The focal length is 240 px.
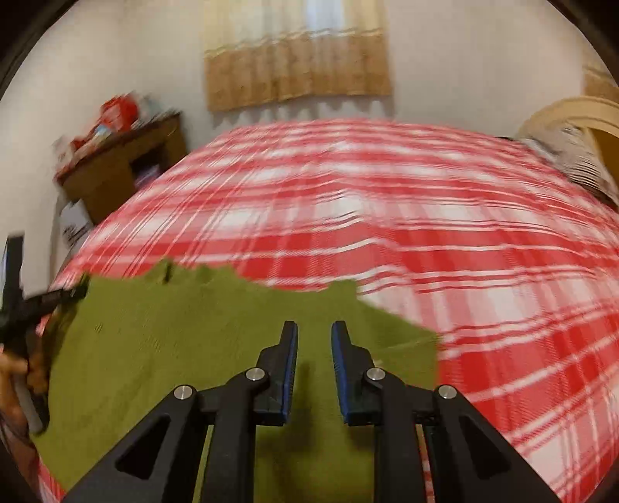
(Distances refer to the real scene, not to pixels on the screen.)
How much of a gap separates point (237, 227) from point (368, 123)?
0.842 m

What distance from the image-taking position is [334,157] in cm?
46.9

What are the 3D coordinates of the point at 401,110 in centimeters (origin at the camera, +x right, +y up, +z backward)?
(72.7, 127.0, -152.4)

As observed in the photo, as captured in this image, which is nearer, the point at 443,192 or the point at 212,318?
the point at 212,318

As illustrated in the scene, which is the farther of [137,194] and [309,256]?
[137,194]

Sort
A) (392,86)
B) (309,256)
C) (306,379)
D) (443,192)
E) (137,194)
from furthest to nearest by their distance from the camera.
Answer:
(392,86) → (137,194) → (443,192) → (309,256) → (306,379)

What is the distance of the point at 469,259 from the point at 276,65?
1.929 meters

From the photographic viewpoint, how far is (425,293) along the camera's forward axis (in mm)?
192

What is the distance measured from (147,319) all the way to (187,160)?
2.180 feet

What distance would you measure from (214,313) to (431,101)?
2132 mm

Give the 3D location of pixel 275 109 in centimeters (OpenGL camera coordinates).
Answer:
(-29.9, 129.7, -163.5)

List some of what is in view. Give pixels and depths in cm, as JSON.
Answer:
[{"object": "bed", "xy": [464, 231], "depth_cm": 25.5}, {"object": "curtain", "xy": [298, 73], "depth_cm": 134.9}]

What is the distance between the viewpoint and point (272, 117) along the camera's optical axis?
1684 millimetres

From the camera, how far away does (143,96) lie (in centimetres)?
132.2

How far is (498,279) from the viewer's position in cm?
19.3

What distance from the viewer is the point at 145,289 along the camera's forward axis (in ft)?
0.679

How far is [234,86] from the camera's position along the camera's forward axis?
1439 mm

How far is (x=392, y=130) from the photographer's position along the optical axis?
72.1cm
